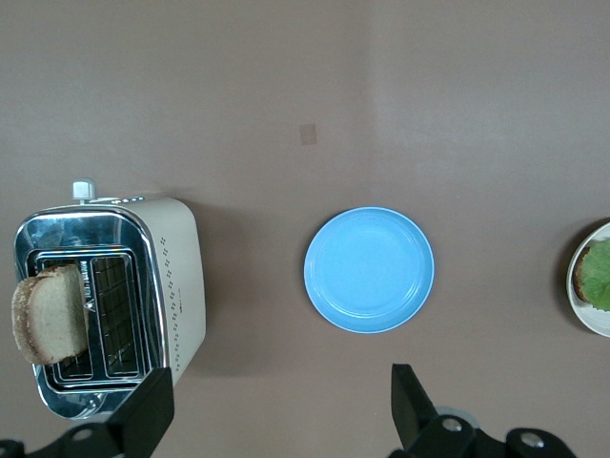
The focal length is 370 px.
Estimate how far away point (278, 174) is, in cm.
55.8
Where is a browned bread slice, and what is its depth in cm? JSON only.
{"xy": [50, 313], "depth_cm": 37.9}
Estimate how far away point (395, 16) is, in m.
0.52
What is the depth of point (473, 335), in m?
0.60
